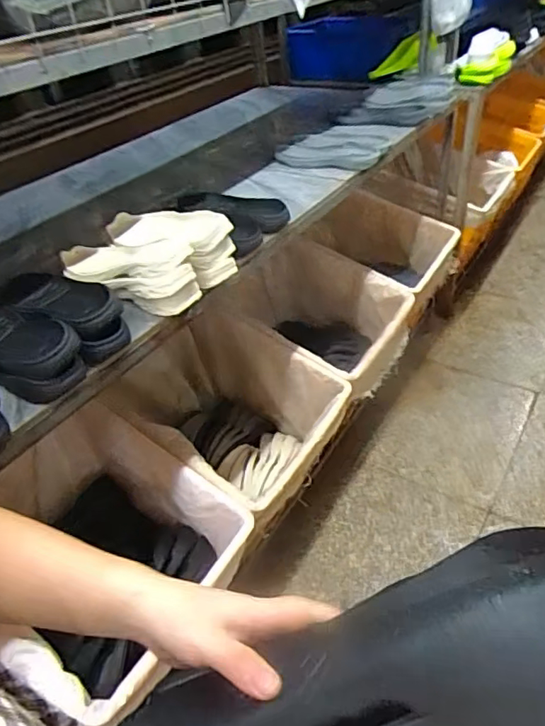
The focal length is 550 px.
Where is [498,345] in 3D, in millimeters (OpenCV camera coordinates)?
(965, -74, 2329)

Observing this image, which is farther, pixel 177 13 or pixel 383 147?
pixel 383 147

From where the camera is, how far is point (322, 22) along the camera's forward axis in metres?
2.538

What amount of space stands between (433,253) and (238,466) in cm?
118.3

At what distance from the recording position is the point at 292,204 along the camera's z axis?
128.5 cm

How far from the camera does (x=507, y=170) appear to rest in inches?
101.90

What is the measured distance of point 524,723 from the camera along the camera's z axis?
0.244 m

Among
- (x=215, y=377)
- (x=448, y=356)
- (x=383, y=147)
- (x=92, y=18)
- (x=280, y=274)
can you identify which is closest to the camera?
(x=92, y=18)

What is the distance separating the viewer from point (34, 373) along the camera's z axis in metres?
0.742

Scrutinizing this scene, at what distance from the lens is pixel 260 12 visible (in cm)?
109.4

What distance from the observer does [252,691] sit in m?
0.312

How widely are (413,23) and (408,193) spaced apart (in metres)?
0.687

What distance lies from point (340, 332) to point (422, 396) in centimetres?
45.3

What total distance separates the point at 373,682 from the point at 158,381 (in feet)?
4.790

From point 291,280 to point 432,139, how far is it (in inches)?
40.67

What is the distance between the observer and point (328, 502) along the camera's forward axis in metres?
1.750

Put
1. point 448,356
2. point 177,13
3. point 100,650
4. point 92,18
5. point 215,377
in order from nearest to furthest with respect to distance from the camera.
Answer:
point 92,18
point 177,13
point 100,650
point 215,377
point 448,356

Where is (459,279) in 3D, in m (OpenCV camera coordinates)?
(0.889, -0.398, 2.593)

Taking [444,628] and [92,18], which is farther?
[92,18]

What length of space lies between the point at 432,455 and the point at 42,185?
1.465 meters

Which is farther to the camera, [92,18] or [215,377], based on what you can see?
[215,377]

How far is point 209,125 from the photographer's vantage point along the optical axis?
6.786ft

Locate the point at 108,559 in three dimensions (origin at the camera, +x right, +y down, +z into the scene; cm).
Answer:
(-12.1, 14.5, 40.3)
